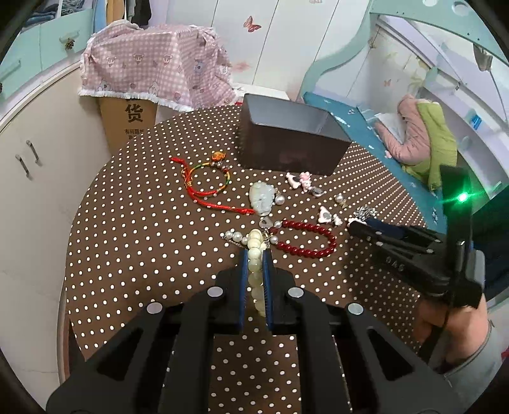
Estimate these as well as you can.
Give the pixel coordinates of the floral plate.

This image doesn't seem to have a floral plate in it.

